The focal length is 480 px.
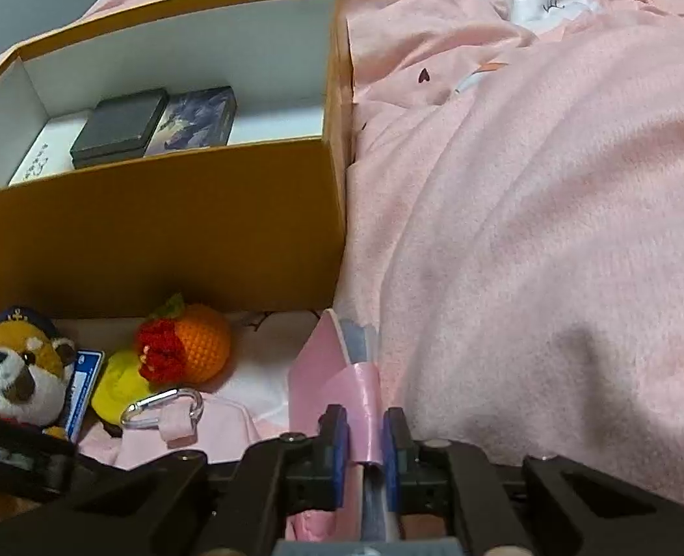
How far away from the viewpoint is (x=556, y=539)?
2.41 inches

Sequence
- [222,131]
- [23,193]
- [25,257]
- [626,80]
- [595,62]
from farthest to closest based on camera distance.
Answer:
1. [222,131]
2. [25,257]
3. [23,193]
4. [595,62]
5. [626,80]

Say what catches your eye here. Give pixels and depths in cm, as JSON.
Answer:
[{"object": "orange box", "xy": [129, 251], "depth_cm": 24.2}, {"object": "bed", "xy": [603, 257], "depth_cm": 11.6}]

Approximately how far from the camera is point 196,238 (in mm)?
235

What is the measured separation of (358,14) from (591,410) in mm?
464

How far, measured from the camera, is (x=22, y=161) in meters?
0.361

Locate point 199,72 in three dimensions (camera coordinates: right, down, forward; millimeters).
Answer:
(-121, -174, 375)

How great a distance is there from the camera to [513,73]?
216 millimetres

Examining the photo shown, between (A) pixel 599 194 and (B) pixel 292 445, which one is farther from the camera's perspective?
(A) pixel 599 194

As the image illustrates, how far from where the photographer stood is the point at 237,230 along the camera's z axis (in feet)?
0.756

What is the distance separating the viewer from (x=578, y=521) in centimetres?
5.7

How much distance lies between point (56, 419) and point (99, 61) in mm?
297

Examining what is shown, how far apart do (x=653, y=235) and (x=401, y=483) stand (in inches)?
3.58

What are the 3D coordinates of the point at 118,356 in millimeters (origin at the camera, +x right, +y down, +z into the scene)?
(-133, 45, 266)

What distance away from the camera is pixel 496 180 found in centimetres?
17.0

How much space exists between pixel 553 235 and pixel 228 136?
0.979 feet

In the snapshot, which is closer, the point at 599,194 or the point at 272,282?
the point at 599,194

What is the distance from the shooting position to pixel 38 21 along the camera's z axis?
1.340 metres
